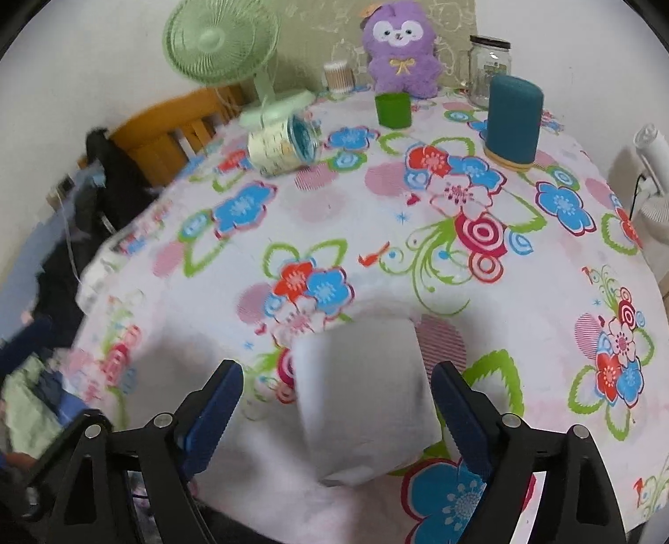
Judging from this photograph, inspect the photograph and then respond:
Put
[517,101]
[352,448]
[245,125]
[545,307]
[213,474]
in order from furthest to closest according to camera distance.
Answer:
[245,125] > [517,101] > [545,307] > [213,474] > [352,448]

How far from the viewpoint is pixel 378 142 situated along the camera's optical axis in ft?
1.07

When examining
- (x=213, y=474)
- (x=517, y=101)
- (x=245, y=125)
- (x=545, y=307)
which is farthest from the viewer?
(x=245, y=125)

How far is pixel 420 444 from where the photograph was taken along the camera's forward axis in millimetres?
98

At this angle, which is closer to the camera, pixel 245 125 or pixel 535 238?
pixel 535 238

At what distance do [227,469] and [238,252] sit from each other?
19.4 cm

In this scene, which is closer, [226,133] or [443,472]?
[443,472]

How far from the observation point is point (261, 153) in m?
0.29

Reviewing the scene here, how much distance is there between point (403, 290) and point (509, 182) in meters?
0.19

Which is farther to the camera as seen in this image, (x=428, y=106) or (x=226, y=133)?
(x=226, y=133)

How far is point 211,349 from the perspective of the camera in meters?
0.20

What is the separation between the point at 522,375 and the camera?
137 millimetres

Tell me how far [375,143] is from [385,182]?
0.307 ft

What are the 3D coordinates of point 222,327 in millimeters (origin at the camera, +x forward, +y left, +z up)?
(208, 92, -45)

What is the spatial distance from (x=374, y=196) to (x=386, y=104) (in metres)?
0.17

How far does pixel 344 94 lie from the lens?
489 mm

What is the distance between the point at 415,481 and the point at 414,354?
0.08 metres

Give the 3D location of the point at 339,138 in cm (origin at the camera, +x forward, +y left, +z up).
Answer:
(35.4, -0.7, 18.9)

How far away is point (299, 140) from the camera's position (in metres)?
0.31

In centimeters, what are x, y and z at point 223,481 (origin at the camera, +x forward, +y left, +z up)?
(13.3, 7.7, -14.0)

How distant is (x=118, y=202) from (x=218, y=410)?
97.4 cm

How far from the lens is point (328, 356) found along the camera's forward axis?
0.367 ft

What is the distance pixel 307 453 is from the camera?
13.9cm
